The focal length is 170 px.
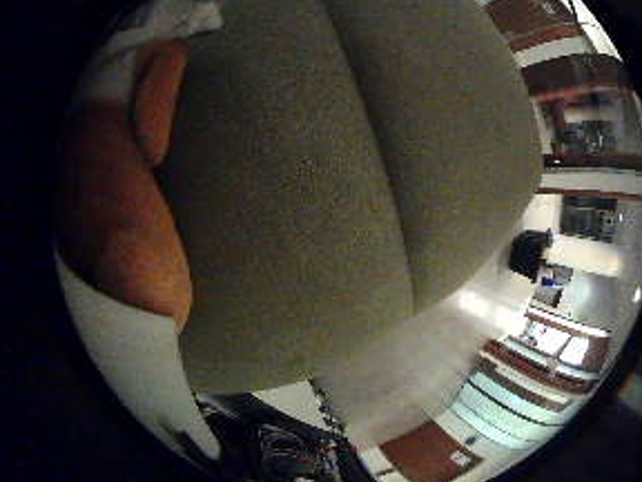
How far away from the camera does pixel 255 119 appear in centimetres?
6.7

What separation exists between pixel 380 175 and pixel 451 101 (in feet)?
0.334

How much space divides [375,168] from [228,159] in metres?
0.079

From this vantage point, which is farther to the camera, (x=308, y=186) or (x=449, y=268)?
(x=449, y=268)

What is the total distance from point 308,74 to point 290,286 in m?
0.118

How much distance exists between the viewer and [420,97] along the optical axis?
74 mm

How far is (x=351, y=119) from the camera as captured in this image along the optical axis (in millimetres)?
75

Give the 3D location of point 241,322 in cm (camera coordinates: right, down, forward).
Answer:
(-4.9, 5.1, 9.7)

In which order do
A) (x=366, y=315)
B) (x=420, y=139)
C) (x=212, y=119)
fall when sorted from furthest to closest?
(x=366, y=315) > (x=420, y=139) > (x=212, y=119)

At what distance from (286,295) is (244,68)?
0.129 meters

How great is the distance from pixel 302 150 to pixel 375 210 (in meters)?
0.053

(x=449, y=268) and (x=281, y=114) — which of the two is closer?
(x=281, y=114)

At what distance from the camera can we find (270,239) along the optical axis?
0.086 meters

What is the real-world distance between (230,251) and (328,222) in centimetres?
5.4

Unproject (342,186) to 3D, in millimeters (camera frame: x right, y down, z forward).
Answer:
(11, -29, 85)

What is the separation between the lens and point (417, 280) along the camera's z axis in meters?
0.116

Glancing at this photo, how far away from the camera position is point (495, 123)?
0.299ft

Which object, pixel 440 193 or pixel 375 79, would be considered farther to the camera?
pixel 440 193

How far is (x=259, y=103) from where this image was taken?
6.5 centimetres

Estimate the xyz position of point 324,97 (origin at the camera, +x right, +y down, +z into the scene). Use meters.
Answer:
(-0.002, -0.075, 0.069)

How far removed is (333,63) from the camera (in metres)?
0.062

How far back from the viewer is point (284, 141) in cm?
7.4

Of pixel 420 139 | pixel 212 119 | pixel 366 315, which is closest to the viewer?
pixel 212 119
